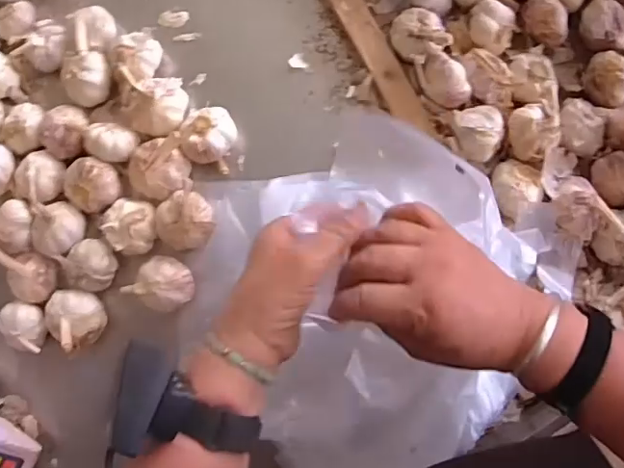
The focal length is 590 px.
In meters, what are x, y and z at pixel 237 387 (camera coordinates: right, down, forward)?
(-0.043, 0.095, 0.353)

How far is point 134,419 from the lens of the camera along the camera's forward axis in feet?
1.057

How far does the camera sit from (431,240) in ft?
1.170

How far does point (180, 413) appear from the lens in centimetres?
33.3

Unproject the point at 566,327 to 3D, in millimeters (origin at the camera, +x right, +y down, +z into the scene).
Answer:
(164, 61, 348)

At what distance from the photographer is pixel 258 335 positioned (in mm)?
357

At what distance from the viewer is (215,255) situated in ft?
1.682

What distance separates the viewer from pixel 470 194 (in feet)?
1.406

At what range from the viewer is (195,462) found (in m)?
0.331

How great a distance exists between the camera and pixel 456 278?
33.9 cm

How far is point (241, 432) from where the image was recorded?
0.352 m
